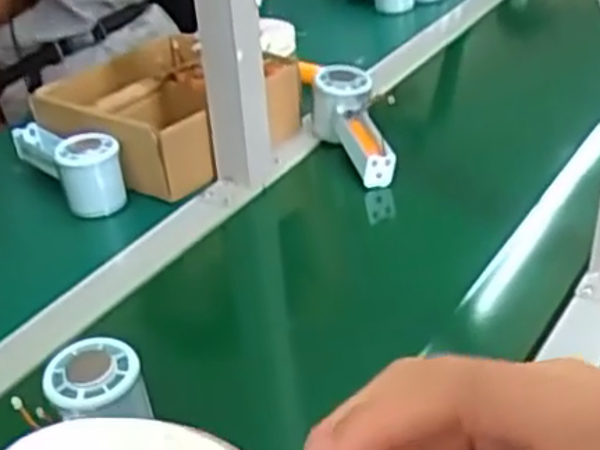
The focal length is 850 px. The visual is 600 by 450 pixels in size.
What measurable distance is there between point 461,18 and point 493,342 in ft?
2.306

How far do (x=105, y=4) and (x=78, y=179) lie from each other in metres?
0.503

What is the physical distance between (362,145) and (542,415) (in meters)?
0.611

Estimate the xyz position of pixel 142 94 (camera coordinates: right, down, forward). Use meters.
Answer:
(-0.150, -0.122, 0.831)

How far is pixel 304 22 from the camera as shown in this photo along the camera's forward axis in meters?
1.143

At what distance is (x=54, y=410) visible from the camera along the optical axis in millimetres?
492

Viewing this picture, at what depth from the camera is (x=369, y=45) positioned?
1.201 m

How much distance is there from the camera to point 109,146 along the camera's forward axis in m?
0.769

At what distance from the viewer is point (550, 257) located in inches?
65.78

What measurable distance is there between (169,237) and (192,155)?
0.095m

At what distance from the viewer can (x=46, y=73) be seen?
1.208 meters

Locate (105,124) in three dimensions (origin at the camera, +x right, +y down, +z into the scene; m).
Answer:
(-0.175, -0.088, 0.780)

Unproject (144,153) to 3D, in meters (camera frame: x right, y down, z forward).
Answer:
(-0.142, -0.062, 0.787)

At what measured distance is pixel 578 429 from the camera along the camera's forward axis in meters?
0.209

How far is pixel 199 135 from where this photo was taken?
0.781m

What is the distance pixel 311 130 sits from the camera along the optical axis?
2.940 ft

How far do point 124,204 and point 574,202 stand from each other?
43.85 inches

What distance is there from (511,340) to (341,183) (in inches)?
34.95
